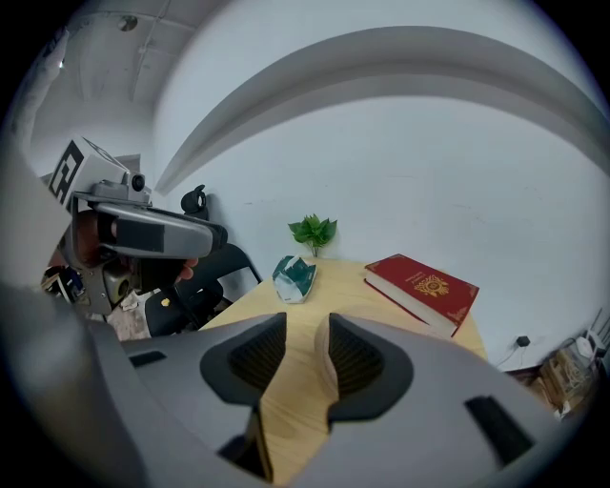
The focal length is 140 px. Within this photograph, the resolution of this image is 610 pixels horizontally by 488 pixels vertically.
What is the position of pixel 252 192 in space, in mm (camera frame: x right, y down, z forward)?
(-296, -272, 717)

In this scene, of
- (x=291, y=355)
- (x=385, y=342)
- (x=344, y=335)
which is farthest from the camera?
(x=291, y=355)

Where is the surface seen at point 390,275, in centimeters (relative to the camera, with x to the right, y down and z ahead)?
(22.1, 8.8, 35.1)

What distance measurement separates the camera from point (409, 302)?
0.921 ft

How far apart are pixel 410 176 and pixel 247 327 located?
1.778 feet

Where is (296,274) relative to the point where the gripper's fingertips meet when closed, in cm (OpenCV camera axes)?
(-2.5, 4.1, 31.1)

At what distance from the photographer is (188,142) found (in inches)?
27.90

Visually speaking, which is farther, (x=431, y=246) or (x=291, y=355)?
(x=431, y=246)

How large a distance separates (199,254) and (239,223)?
839 mm

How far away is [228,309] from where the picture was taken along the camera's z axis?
0.354 meters

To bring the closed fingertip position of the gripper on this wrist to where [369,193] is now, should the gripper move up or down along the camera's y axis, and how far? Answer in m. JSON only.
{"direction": "up", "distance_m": 0.226}

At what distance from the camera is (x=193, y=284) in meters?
0.587

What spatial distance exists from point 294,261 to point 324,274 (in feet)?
0.375

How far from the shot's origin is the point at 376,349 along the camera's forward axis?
0.190ft

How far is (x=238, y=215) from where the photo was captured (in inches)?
32.69

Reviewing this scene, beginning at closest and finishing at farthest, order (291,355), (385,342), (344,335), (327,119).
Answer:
(385,342)
(344,335)
(291,355)
(327,119)

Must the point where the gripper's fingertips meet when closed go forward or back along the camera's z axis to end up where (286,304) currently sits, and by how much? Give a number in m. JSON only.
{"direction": "forward", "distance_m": 0.259}

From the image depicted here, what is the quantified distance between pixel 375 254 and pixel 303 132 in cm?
55.9

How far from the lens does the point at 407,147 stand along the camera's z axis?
35.2cm

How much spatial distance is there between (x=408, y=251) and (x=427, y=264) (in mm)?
90

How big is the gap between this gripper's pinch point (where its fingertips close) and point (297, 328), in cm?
22.7

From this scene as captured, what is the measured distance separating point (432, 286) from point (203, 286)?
3.081 feet

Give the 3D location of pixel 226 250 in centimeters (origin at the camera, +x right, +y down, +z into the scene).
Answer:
(-47.9, 4.2, 78.4)

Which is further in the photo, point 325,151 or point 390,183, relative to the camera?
point 325,151

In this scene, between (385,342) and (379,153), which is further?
(379,153)

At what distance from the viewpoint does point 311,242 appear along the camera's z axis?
0.615 m

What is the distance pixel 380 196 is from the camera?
1.465 ft
